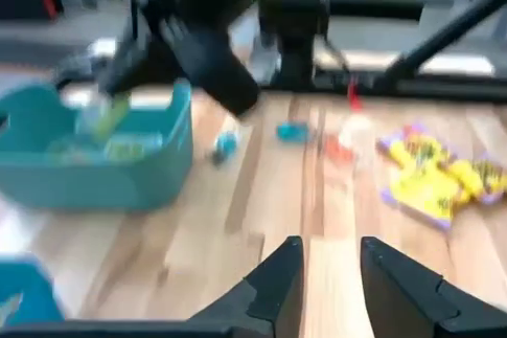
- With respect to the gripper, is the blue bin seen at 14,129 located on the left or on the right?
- Left.
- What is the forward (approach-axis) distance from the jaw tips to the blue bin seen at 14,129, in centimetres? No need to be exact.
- Roughly 27 cm.
